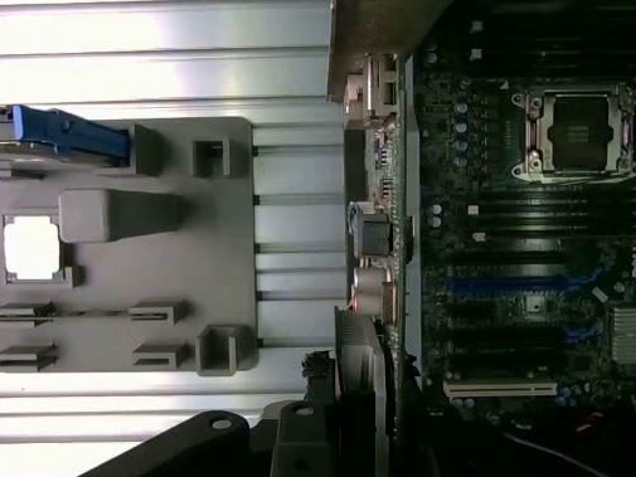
1. Let me know the depth of the point at (x=552, y=297). In millimeters, please. No need to be exact. Just the number.
387
2. I'd like the distance from the camera to the point at (x=217, y=269). In millimeters, please. No need to be exact. Just the number.
410
3. So how far away from us is the point at (x=466, y=93) in this picture? In millimeters, please. No need to be exact. Just the number.
376
4. I'm wondering how far the point at (x=323, y=185) is from the point at (x=217, y=269). In millimeters, please. No need to be exact. Just the number.
111
5. From this vantage point, how far off is the point at (x=205, y=319)? In millimeters, please. No need to be exact. Just the number.
413
